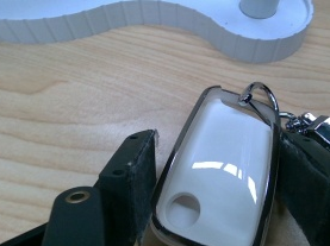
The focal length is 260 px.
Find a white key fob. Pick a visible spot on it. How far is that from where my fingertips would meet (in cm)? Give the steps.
Where the fingertips would meet: at (216, 157), depth ≈ 11.2 cm
White key fob: at (218, 178), depth ≈ 9.6 cm
Forward = object depth − fingertip depth = 9.6 − 11.2 = -1.6 cm
Right of the fingertips ≈ -0.1 cm
Down from the fingertips ≈ 0.7 cm
Total distance = √(forward² + right² + down²) = √((-1.6)² + (-0.1)² + 0.7²) = 1.7 cm
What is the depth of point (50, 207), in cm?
10.3
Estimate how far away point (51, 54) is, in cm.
14.1
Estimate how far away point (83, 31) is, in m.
0.145
